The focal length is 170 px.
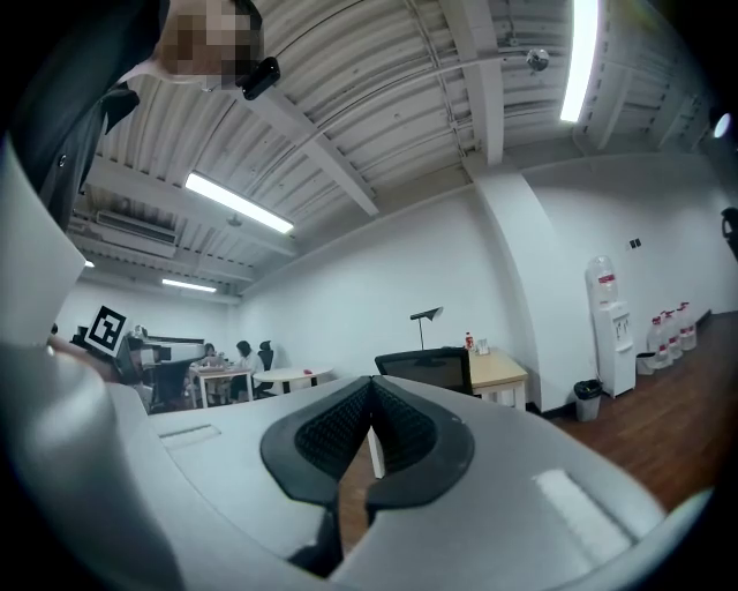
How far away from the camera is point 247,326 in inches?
151.93

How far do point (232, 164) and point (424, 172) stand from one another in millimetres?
2352

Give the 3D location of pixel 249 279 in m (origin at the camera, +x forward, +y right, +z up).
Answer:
(3.663, -2.932, 0.258)

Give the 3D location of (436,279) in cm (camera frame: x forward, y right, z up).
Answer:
(189.2, 72.7, 12.2)

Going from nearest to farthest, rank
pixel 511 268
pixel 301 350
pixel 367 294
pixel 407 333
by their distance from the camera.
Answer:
pixel 511 268, pixel 407 333, pixel 367 294, pixel 301 350

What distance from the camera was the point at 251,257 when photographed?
3381 millimetres

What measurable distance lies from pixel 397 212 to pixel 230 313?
17.538 feet

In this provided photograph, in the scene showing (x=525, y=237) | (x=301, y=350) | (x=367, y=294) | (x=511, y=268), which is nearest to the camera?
(x=525, y=237)

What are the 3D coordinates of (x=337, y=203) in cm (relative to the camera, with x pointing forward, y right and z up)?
(239.1, -51.4, 128.7)

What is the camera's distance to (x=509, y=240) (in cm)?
135.5

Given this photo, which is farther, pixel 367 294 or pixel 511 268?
pixel 367 294

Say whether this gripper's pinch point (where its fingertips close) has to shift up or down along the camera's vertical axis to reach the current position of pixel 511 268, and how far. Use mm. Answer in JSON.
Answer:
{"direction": "up", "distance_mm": 271}

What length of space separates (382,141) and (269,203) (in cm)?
170.4

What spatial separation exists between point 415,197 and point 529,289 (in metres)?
1.67

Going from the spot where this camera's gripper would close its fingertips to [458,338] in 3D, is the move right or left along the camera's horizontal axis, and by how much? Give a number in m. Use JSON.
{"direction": "right", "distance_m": 0.919}

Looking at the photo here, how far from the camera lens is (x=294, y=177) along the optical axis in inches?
71.10

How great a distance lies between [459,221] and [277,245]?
2770 mm

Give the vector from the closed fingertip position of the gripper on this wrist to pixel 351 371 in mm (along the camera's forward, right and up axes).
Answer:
(2145, -280, -1051)

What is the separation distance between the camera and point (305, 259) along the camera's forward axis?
3020 mm

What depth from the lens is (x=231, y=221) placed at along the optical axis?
1.57 meters

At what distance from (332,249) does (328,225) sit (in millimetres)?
434

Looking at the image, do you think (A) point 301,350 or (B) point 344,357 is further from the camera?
(A) point 301,350

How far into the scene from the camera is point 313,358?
2618mm

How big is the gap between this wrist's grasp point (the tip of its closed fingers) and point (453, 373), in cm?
82.7

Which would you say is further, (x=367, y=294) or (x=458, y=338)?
(x=367, y=294)

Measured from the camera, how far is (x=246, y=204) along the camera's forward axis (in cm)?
137.4

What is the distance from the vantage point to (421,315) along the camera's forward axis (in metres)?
1.47
